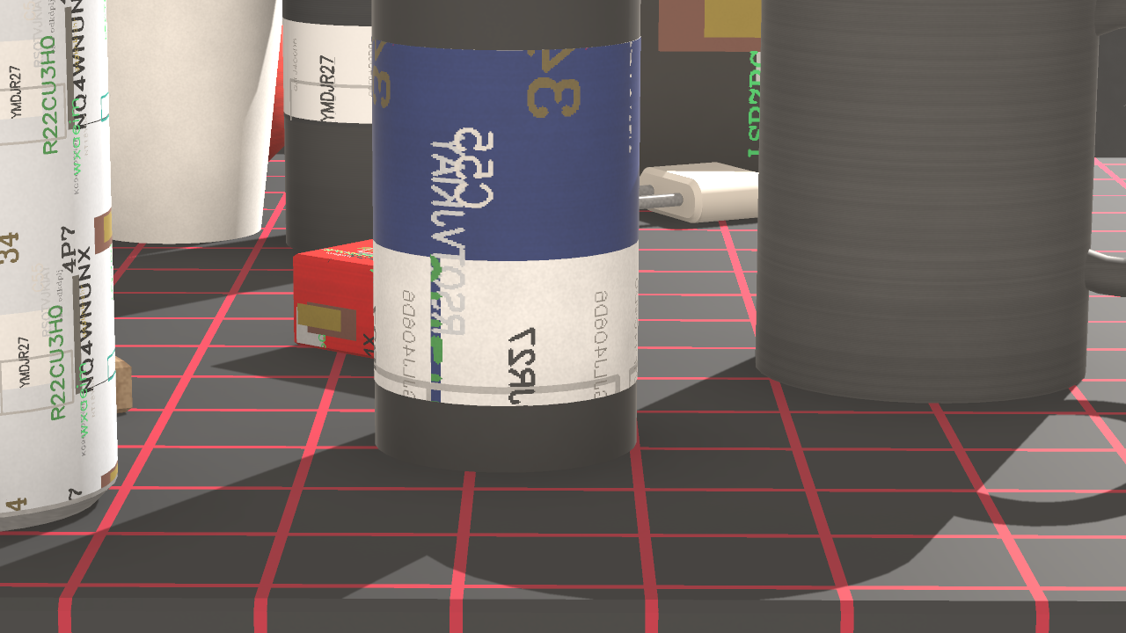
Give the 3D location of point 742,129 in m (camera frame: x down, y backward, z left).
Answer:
(-0.064, -1.036, -0.062)

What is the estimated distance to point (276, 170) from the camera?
1.093 metres

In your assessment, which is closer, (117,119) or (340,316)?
(340,316)

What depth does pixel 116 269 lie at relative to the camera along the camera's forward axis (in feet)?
2.953

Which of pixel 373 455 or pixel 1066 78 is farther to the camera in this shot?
pixel 1066 78

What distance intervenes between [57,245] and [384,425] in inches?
3.99

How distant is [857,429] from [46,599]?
0.216m

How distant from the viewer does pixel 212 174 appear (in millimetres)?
940

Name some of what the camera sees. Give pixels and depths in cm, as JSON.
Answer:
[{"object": "charger", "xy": [700, 192], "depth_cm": 97.8}]

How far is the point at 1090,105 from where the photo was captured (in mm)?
741

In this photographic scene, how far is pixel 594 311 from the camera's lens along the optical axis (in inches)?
26.10

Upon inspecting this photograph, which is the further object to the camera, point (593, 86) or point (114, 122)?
point (114, 122)

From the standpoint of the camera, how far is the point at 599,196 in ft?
2.161

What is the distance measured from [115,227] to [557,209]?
1.067ft

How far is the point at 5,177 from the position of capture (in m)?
0.597

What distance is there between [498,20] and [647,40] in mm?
392

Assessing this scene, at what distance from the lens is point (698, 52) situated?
103.1 cm

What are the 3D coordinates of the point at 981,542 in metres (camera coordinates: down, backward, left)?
(0.045, -0.609, -0.084)
